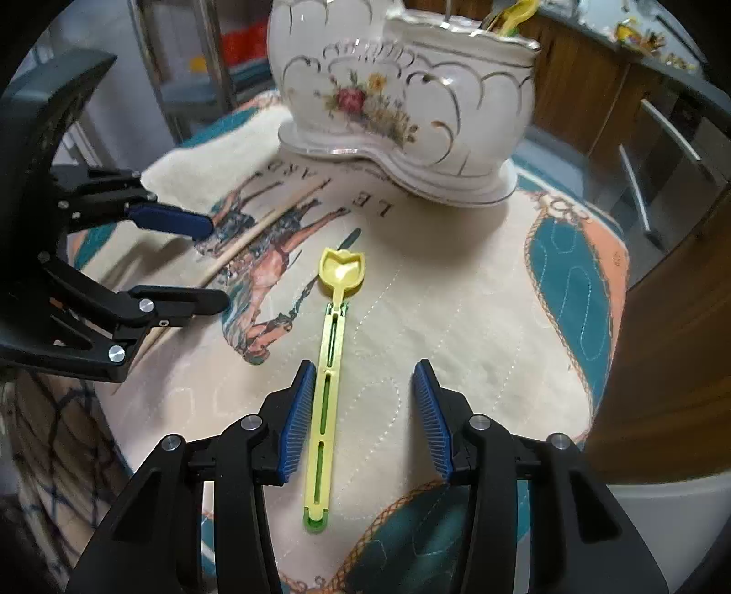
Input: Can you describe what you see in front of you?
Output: I see black gripper jaws around a cloth-covered table holding a long yellow-and-green utensil, a thin wooden stick and a white floral ceramic container, with wooden cabinets behind.
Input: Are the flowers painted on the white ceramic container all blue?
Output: No, they include red and yellow ones.
Input: Find the distance between the chopstick seen at column 256, row 233 and the small round table seen at column 570, row 283. (in m) Just the number.
Output: 0.203
Input: Do you think pixel column 345, row 231 or the yellow plastic spoon seen at column 331, row 347 is closer to the camera?
Output: yellow plastic spoon seen at column 331, row 347
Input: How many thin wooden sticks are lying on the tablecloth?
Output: Just one.
